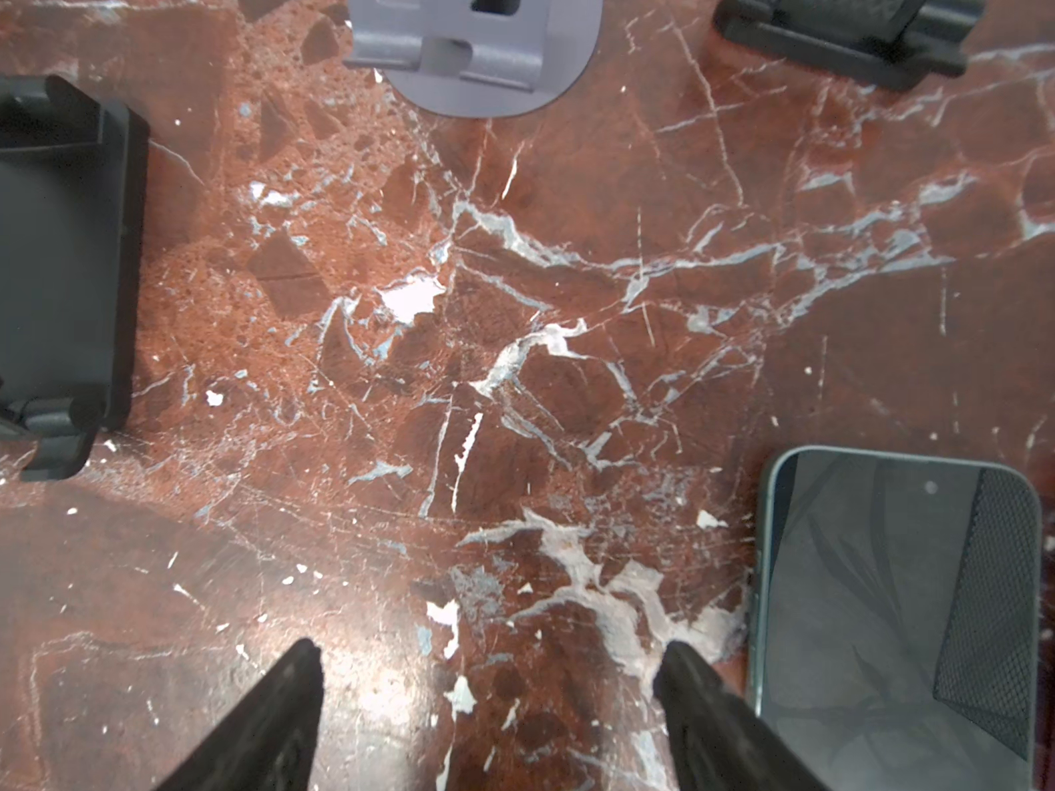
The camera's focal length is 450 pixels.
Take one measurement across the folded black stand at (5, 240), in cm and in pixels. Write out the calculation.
Real size ≈ 11.1 cm
Opposite edges: (5, 75), (5, 440)
Apparent size = 440 - 75 = 365 px
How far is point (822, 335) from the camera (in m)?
0.145
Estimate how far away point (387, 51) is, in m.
0.134
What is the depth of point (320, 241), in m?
0.163
